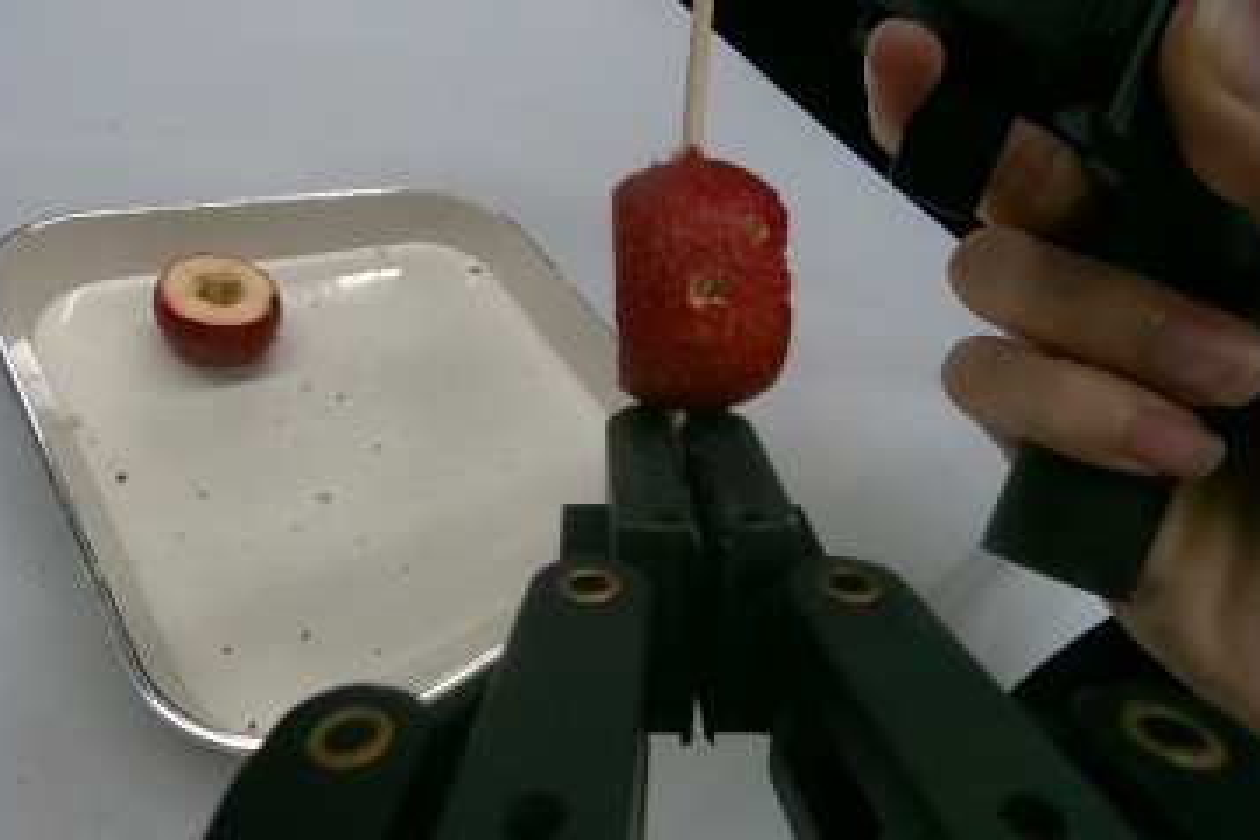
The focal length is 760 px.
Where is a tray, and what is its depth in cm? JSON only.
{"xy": [316, 495], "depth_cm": 18.1}
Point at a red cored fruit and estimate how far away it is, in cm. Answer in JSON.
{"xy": [218, 302], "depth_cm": 19.5}
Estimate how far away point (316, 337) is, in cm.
21.4
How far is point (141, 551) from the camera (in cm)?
15.7
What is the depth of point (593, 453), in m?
0.225
